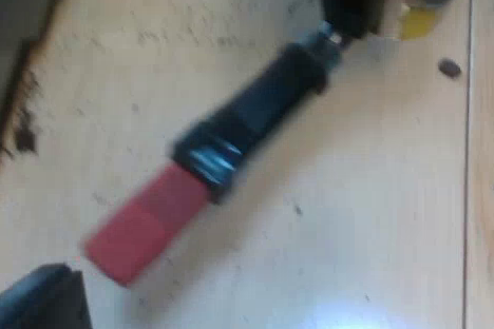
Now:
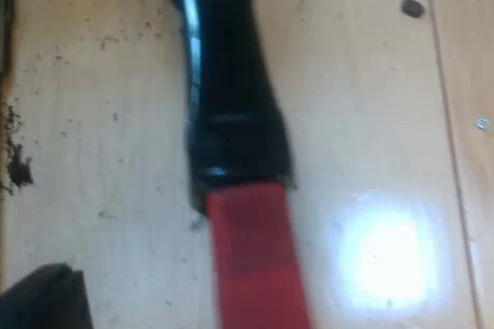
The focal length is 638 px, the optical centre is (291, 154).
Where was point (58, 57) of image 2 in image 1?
[94, 41]
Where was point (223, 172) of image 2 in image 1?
moved
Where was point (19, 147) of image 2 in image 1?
[32, 115]
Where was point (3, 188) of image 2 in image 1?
[4, 150]
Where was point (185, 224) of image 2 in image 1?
hidden
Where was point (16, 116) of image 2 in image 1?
[37, 86]
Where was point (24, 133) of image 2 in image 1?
[41, 104]
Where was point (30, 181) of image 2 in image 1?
[32, 150]
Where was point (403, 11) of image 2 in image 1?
[440, 68]
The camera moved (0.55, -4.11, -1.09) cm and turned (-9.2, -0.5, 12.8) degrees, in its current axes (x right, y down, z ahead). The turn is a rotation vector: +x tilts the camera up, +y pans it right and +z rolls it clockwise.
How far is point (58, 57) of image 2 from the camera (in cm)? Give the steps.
Same point in image 1: (94, 41)
Lens distortion: small
With the camera's turn undone = (94, 41) rotated by (9.2, 0.5, -12.8) degrees = (61, -19)
Disparity in y = -19 − 57 = -76 px
Pixels from centre = -19 − 154 = -173 px
Depth = (focal length × move down − pixels from centre × move ahead) / disparity = (638 × (-4.11) − (-173) × (-1.09)) / (-76) = (-2622.18 − 188.57) / (-76) = -2810.75 / (-76) = 37.0 cm
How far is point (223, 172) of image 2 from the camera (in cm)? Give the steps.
Same point in image 1: it moved, so can't triangulate
Depth by eye ≈ 15.6 cm
